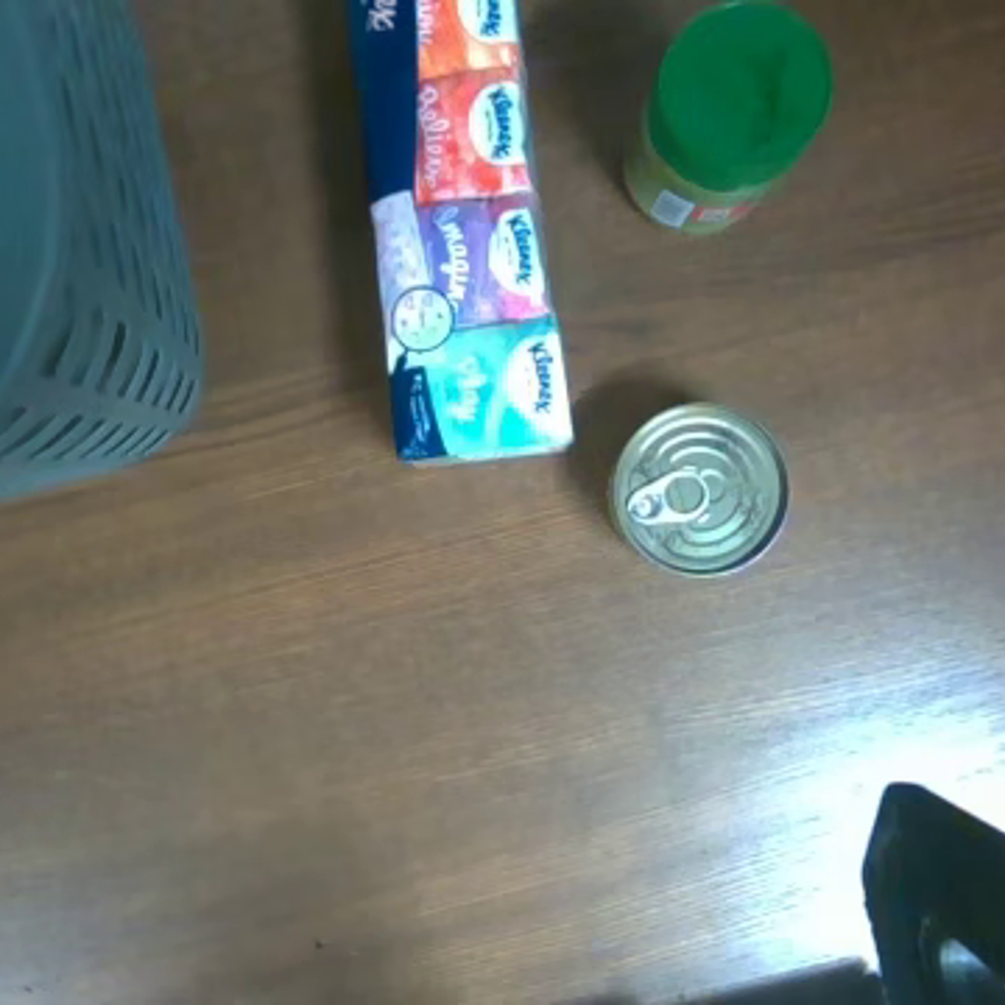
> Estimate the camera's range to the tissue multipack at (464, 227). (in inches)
14.9 inches
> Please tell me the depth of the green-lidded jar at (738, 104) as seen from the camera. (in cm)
34.7 centimetres
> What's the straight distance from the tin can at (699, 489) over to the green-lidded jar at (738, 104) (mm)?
156 millimetres
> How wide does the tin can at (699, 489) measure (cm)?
7.5 centimetres
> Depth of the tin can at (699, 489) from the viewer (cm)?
39.6 centimetres
